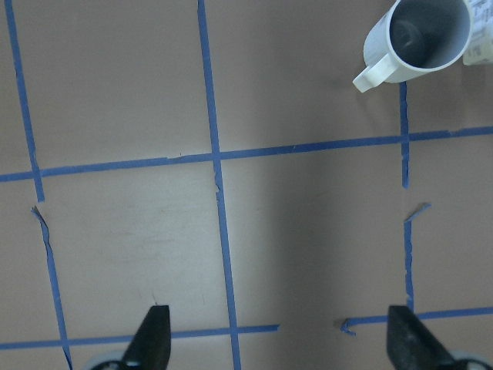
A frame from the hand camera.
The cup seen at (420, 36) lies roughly 405 mm from the fingertips.
